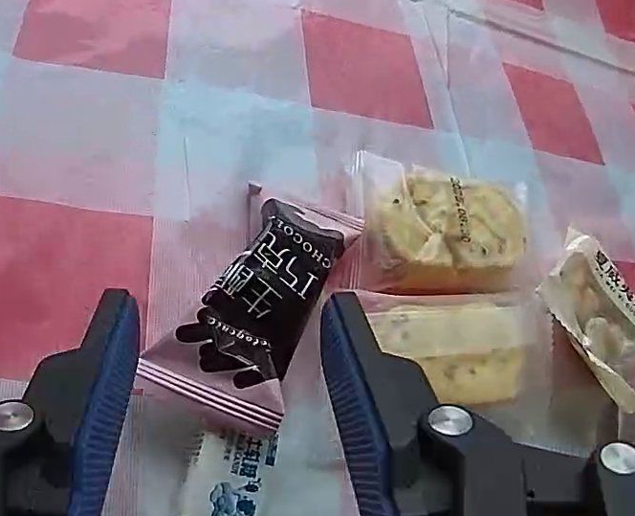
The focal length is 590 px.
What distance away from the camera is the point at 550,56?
305 millimetres

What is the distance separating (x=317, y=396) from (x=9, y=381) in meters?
0.087

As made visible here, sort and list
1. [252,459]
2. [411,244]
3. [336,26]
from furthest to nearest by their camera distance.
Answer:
[336,26] → [411,244] → [252,459]

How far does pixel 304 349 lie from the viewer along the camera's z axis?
0.177 m

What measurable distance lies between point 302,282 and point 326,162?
6.4cm

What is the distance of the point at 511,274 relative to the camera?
208 millimetres

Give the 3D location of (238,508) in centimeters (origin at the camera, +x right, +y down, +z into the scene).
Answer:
(-1.7, 6.3, 13.8)

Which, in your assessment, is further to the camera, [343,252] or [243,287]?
[343,252]

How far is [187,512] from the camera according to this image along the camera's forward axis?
0.133 meters

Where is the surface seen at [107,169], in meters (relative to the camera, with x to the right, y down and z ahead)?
(-0.065, -0.027, 0.175)

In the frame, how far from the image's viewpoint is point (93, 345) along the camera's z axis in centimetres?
9.7

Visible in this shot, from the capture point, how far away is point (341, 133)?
0.219 m

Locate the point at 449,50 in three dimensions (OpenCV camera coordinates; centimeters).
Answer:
(6.7, -9.7, 26.9)

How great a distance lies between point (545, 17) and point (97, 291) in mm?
300

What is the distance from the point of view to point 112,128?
7.15 inches

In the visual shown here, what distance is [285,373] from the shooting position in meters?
0.159

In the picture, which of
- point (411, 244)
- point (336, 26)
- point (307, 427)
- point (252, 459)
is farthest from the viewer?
point (336, 26)

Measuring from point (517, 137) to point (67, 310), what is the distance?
0.207 metres

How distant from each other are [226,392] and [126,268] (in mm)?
50

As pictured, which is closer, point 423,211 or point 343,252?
point 343,252

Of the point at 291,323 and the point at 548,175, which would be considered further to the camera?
the point at 548,175

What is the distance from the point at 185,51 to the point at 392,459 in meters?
0.175

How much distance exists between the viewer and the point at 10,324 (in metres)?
0.145
